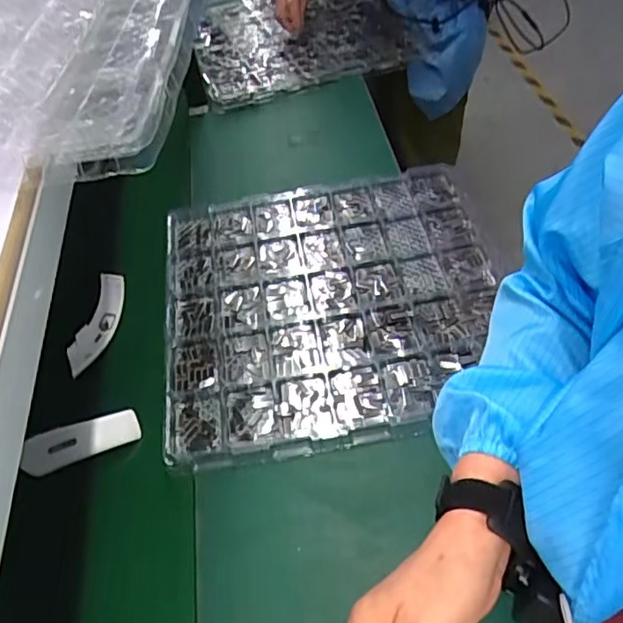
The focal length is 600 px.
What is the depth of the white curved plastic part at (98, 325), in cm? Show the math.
Endpoints: (121, 275), (74, 379)
Real span ≈ 17.4 cm
Span in the image = √((121 - 74)² + (379 - 275)²) = 114 px
Depth = focal length · real span / span in the image = 600 · 17.4 / 114 = 91.6 cm
